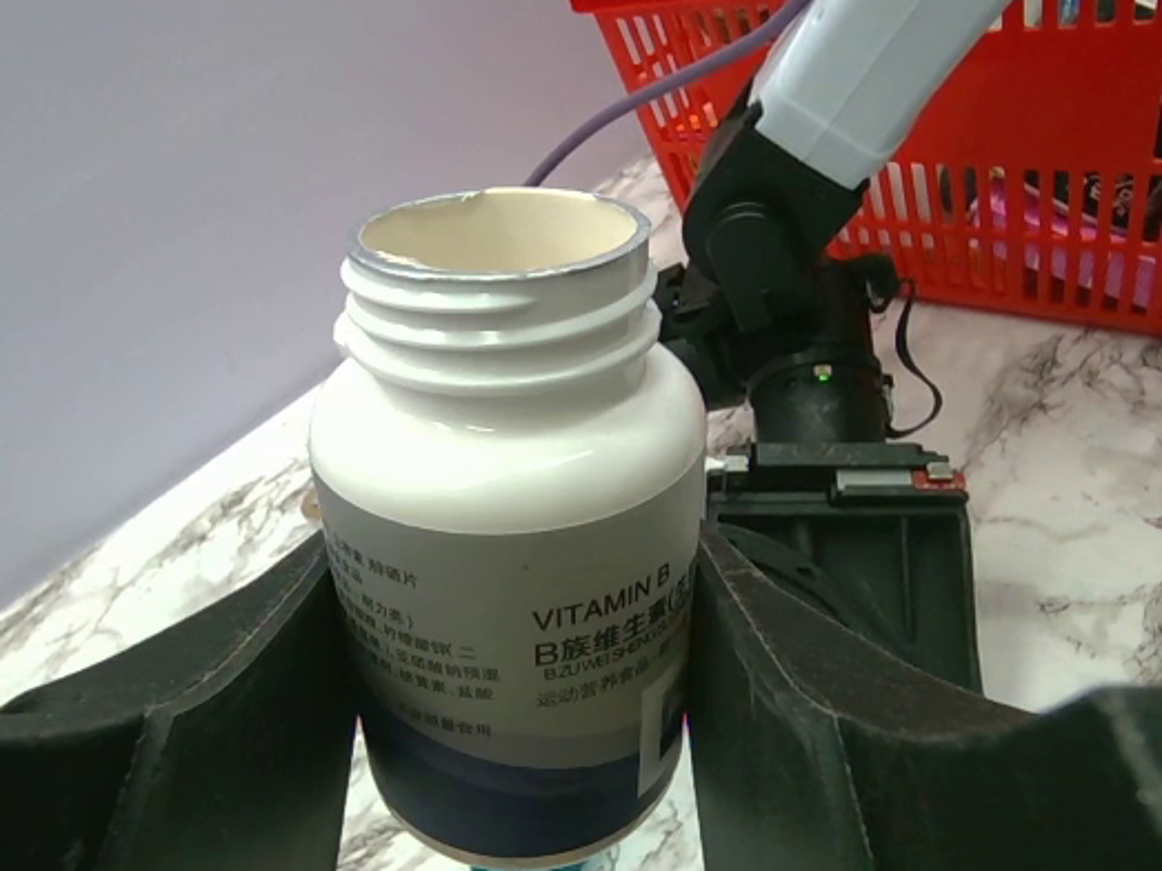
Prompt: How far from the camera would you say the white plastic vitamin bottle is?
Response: 9.2 cm.

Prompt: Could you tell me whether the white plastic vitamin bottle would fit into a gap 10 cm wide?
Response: yes

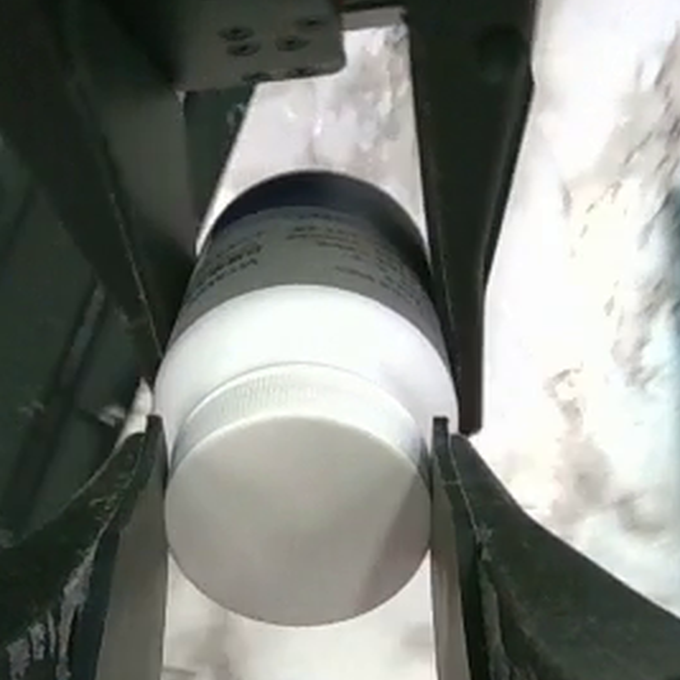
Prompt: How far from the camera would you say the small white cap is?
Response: 14.2 cm.

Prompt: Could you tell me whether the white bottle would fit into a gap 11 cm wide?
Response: yes

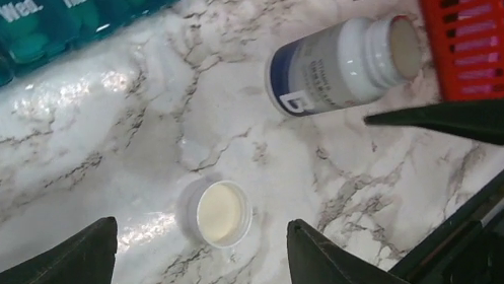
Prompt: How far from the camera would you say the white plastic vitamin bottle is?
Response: 21.8 cm.

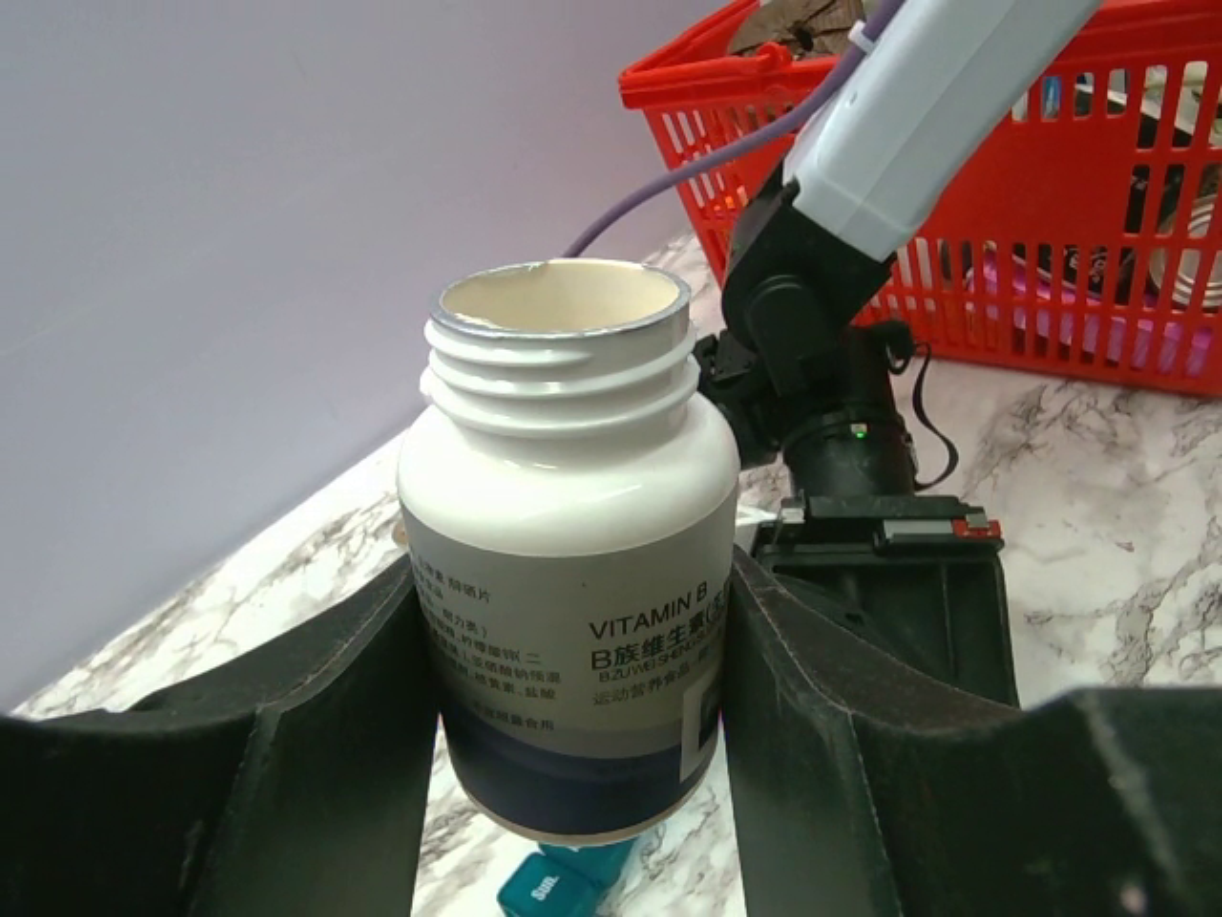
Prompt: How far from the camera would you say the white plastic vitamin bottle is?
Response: 9.1 cm.

